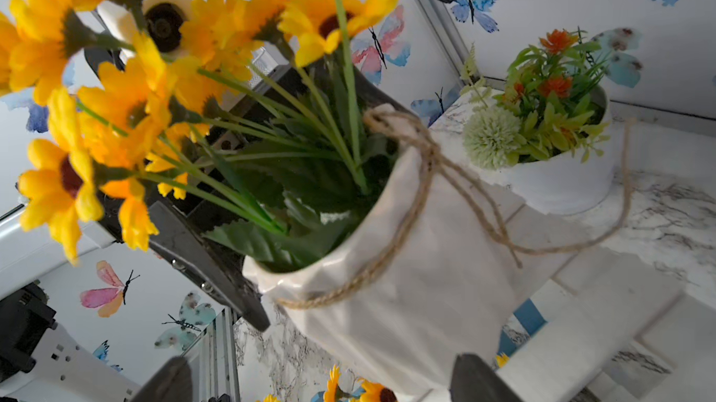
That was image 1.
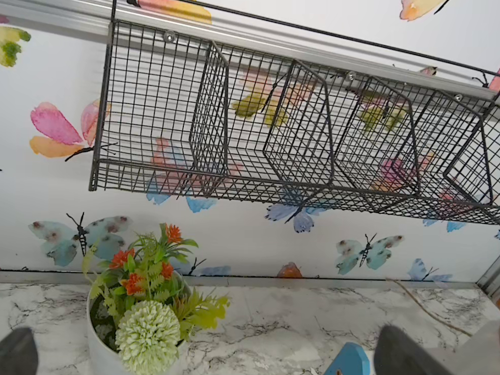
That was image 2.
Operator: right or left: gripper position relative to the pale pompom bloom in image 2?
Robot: right
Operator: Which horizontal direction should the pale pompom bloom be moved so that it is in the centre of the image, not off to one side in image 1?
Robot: left
